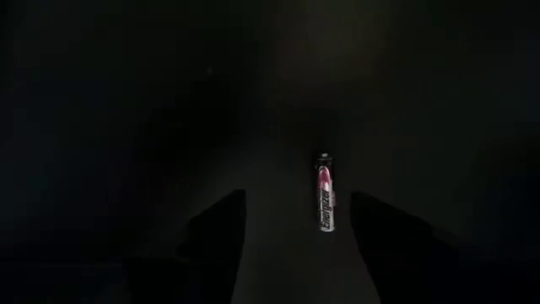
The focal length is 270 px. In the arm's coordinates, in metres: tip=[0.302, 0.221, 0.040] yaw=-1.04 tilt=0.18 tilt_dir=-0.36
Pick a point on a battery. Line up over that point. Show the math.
Battery: at (325, 194)
Spot straight below the gripper: (282, 175)
Offset right in the image ≈ 0.023 m
Offset up in the image ≈ -0.010 m
Image right, in the arm's axes = (cos(yaw), sin(yaw)) = (cos(-1.04), sin(-1.04)) = (0.506, -0.862)
Image up, in the arm's axes = (-sin(yaw), cos(yaw)) = (0.862, 0.506)
Move = offset right * image right + offset up * image up = 0.023 * (0.506, -0.862) + (-0.010) * (0.862, 0.506) = (0.003, -0.025) m
Target = tip + move = (0.302, 0.221) + (0.003, -0.025) = (0.305, 0.196) m
Distance to move = sqrt(0.003^2 + (-0.025)^2) = 0.025 m
Already lined up (within 0.02 m)? 0.025 >= 0.02, so no
